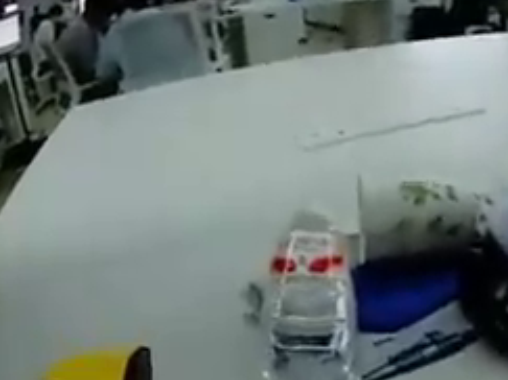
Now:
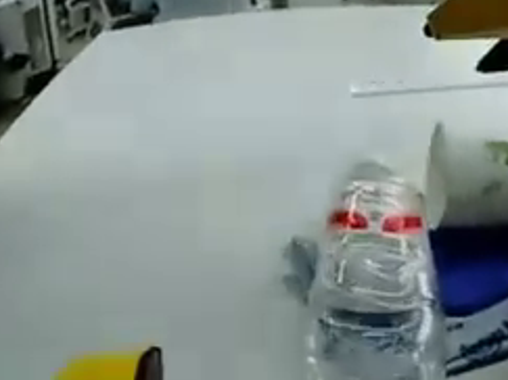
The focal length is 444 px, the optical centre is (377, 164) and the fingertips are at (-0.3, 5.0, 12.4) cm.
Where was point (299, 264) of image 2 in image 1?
[255, 302]
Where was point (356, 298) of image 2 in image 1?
[294, 325]
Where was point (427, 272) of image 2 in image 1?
[347, 300]
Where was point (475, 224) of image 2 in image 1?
[396, 255]
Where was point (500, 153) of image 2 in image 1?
[410, 194]
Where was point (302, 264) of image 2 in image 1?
[256, 302]
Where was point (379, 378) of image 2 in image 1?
out of view
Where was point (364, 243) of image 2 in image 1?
[296, 282]
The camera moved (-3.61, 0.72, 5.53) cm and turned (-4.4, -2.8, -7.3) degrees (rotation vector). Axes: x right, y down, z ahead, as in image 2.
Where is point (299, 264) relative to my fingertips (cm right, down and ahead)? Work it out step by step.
Same point in image 1: (255, 302)
Lens distortion: too large to triangulate
Estimated depth ≈ 24.0 cm
Right of the camera = (x - centre x) · depth / focal length = (299 - 377) · 24.0 / 444 = -4.2 cm
Down from the camera = (y - centre y) · depth / focal length = (264 - 164) · 24.0 / 444 = 5.4 cm
Offset = (right, down, depth) - fingertips = (-4.2, 5.4, 24.0) - (-0.3, 5.0, 12.4) = (-3.9, 0.4, 11.6) cm
Would the fingertips close on that exact spot? no
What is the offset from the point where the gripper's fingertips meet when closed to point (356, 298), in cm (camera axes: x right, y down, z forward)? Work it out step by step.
Same point in image 1: (294, 325)
Lens distortion: too large to triangulate
Estimated depth ≈ 17.9 cm
Right of the camera ≈ -0.9 cm
Down from the camera ≈ 5.6 cm
Offset = (right, down, depth) - fingertips = (-0.9, 5.6, 17.9) - (-0.3, 5.0, 12.4) = (-0.6, 0.6, 5.5) cm
Would the fingertips close on that exact spot? no
